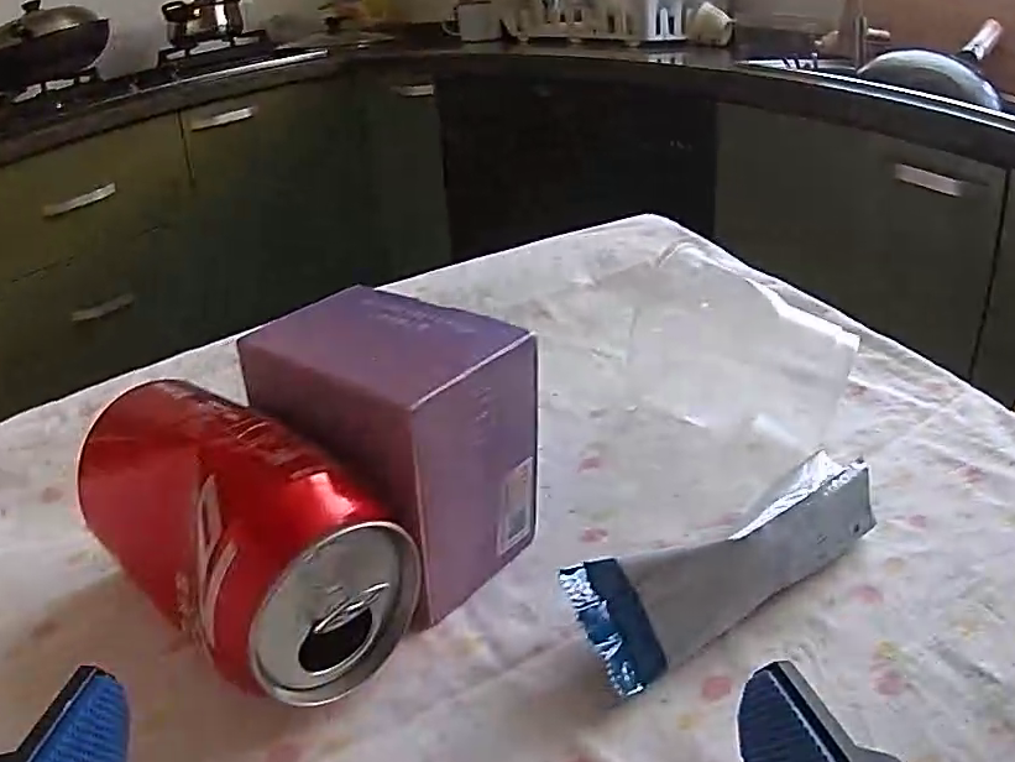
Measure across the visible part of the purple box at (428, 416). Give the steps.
Actual size ~ 10.5 cm
Opposite edges: (335, 294), (525, 544)
Apparent size = sqrt((525 - 335)**2 + (544 - 294)**2) = 314 px
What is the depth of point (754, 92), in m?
0.80
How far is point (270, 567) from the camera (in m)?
0.18
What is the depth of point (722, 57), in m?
0.98
